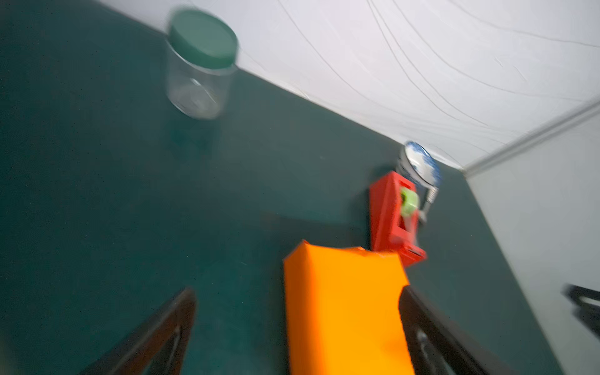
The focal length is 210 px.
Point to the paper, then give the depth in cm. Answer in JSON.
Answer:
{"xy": [344, 308], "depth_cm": 20.8}

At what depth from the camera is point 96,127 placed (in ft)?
0.831

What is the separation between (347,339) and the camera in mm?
196

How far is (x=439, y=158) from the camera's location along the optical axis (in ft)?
2.342

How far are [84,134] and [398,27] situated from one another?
51.7 centimetres

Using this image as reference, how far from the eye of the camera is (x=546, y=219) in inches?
22.61

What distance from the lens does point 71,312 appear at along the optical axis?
0.178m

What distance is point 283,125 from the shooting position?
0.414 metres

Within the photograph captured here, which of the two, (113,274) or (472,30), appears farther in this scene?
(472,30)

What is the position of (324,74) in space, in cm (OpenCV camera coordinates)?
(6.1, -21.9, 46.8)

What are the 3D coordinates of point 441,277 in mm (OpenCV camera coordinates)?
(297, 188, 429)

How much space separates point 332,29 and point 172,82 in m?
0.298

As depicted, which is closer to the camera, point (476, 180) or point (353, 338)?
point (353, 338)

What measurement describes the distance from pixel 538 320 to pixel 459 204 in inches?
12.13

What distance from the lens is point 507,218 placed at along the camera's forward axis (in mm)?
641

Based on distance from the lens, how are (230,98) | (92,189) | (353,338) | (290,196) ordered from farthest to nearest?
(230,98)
(290,196)
(92,189)
(353,338)

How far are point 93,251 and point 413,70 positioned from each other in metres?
0.603

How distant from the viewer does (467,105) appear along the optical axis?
54.5 cm
